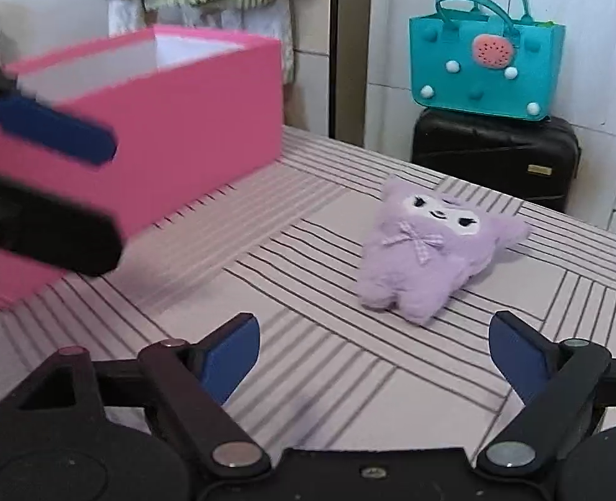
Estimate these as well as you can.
[request] distance from the black suitcase at pixel (498, 159) to the box at pixel (163, 134)?
[reply] 73.7 cm.
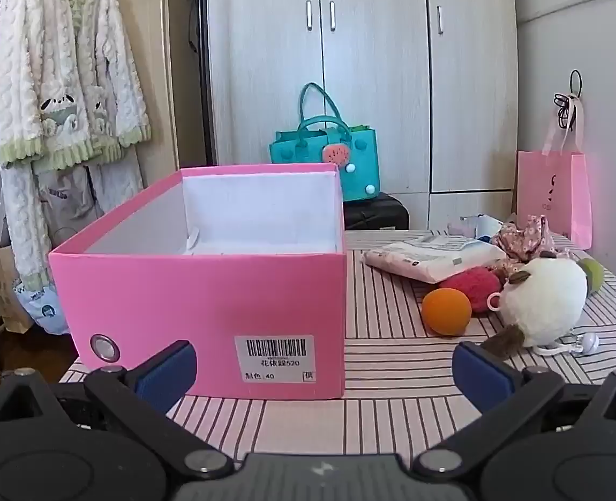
[request] distance from the open pink box at pixel (211, 307) to the striped tablecloth at pixel (372, 425)?
[reply] 12.7 cm.
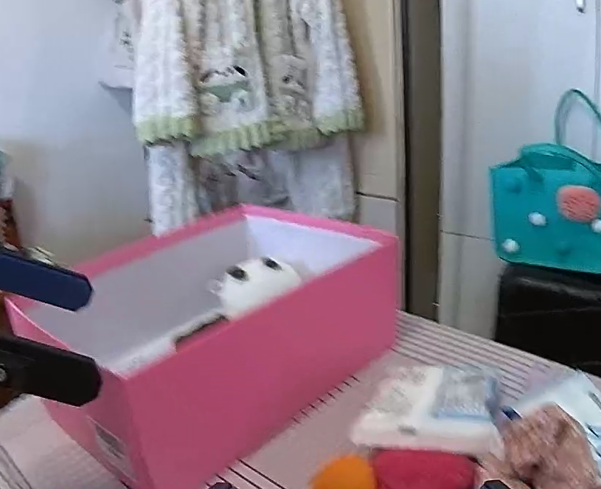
[request] distance from the orange ball at pixel (343, 488) to the red fuzzy ball at pixel (422, 475)?
[reply] 4.9 cm.
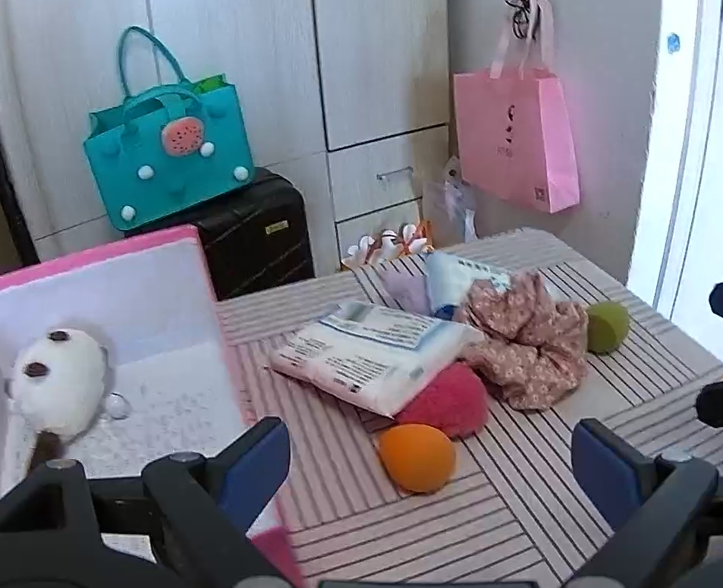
[request] distance from the floral scrunchie at pixel (529, 335) to the teal bag at pixel (172, 153)?
[reply] 77.1 cm.
